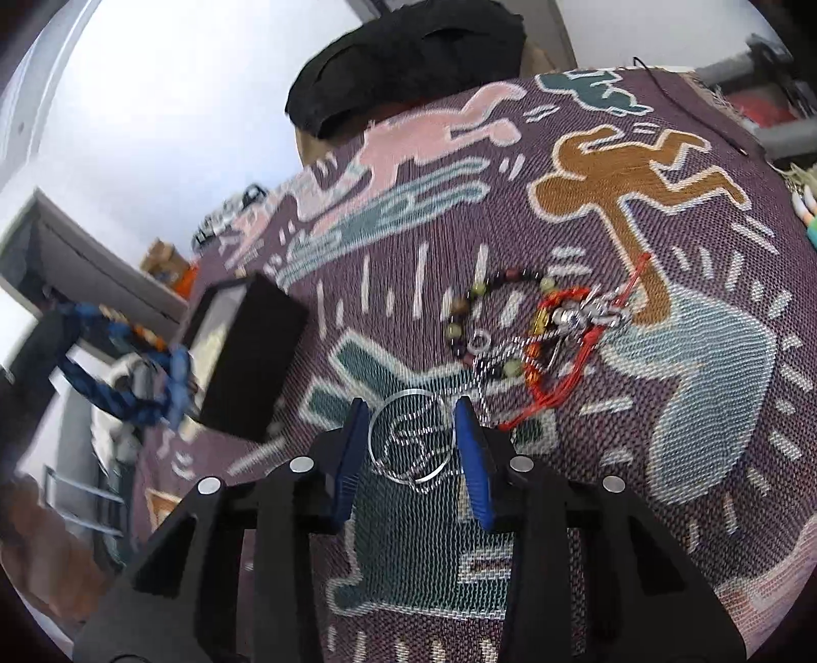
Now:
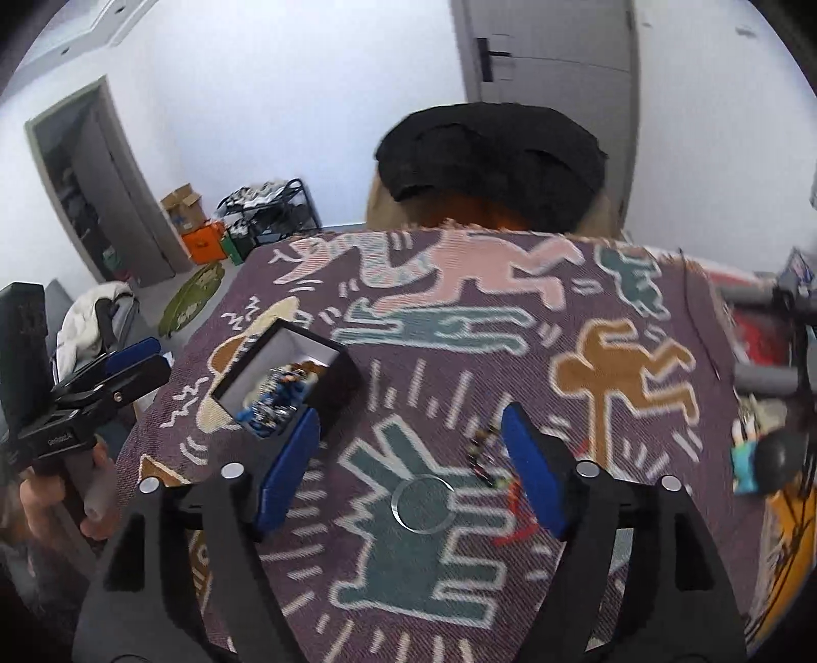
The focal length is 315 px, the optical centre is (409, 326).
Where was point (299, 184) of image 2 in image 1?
[257, 190]
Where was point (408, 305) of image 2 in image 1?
[345, 215]
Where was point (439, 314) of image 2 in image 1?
[379, 205]
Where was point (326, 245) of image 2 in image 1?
[261, 209]
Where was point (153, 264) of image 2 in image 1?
[159, 327]
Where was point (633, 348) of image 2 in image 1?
[625, 145]
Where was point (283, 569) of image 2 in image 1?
hidden
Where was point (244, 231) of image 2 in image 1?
hidden
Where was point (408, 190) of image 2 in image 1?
[327, 125]
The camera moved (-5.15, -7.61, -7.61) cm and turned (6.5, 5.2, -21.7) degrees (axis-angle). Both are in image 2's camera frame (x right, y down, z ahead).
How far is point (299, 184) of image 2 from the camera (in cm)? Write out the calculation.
In image 1: (257, 190)
Lens distortion: too large to triangulate
Estimated depth ≈ 170.7 cm
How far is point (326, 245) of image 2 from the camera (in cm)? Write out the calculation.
In image 1: (261, 209)
Lens distortion: too large to triangulate
Estimated depth ≈ 49.4 cm
